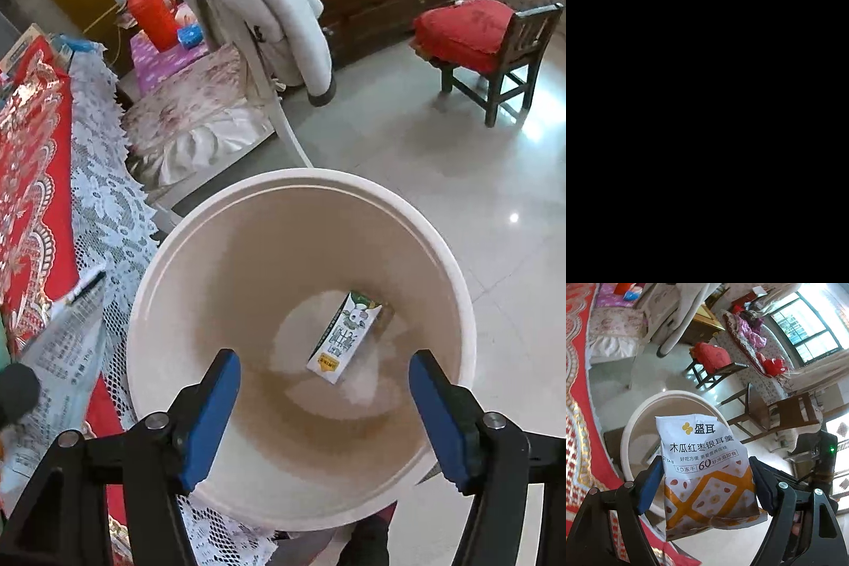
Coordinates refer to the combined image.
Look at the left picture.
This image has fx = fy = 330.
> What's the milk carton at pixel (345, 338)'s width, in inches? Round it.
2
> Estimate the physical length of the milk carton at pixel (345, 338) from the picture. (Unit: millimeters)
117
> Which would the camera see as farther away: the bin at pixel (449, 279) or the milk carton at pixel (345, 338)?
milk carton
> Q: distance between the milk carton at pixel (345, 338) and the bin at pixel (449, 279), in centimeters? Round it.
23
